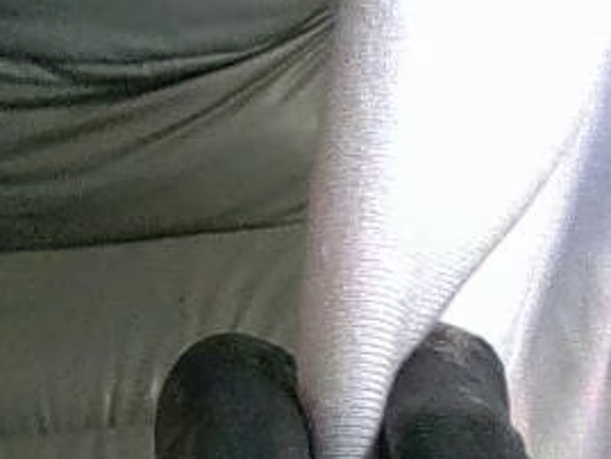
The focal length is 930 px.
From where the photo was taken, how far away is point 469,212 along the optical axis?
3.36 inches

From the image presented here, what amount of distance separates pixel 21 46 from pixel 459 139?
32.14 inches

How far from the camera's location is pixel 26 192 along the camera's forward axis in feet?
2.78

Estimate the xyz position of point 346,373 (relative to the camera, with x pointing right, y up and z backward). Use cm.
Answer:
(0.3, -1.1, -7.2)

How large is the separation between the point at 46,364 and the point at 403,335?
65.2 centimetres

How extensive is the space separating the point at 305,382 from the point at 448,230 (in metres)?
0.02

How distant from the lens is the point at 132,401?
25.81 inches

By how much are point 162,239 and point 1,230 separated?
151mm

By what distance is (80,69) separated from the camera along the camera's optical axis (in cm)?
84.5

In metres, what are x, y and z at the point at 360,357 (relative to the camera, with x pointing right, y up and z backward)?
(0.004, -0.010, -0.072)

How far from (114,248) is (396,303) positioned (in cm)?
80.4

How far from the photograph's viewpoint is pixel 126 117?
0.86 metres

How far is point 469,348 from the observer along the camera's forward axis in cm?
8.1

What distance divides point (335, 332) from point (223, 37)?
32.61 inches

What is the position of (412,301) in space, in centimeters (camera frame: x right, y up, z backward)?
(0.9, -0.6, -7.6)

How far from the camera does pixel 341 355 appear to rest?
0.07 m

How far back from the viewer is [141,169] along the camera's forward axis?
862 millimetres

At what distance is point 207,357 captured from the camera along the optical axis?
0.256 ft
